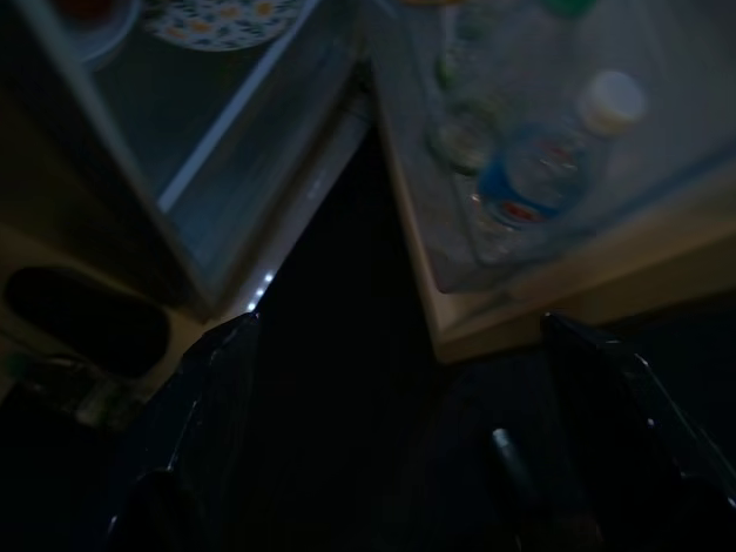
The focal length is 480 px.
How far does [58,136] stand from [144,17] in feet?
0.987

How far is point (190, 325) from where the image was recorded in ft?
2.225

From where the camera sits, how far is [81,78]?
20.4 centimetres

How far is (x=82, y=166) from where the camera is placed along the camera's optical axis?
0.822ft

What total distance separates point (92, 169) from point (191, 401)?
23.2cm

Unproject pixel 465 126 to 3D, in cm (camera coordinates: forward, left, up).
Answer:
(35.2, -7.3, 11.1)

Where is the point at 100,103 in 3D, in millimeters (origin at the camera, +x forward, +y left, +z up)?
(229, 129, 83)

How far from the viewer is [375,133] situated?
0.820 meters

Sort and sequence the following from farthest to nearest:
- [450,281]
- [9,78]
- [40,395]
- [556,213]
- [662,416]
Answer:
[40,395] > [450,281] > [556,213] > [9,78] > [662,416]

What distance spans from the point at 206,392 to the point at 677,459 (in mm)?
71

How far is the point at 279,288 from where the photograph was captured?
719 mm

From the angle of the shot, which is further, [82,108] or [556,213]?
[556,213]

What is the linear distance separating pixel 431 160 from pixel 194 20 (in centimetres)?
27.6

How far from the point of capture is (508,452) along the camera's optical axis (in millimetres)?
705

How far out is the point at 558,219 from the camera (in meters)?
0.293

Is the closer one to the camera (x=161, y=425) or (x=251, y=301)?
(x=161, y=425)

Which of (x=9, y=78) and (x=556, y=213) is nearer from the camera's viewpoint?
(x=9, y=78)

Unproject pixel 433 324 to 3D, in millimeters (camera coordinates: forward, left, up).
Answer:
(666, -93, -69)

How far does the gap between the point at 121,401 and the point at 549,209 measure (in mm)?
560

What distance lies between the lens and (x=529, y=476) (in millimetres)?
702

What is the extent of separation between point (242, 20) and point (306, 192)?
317 millimetres

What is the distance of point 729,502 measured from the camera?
0.202 ft

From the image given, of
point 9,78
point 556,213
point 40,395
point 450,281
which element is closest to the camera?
point 9,78
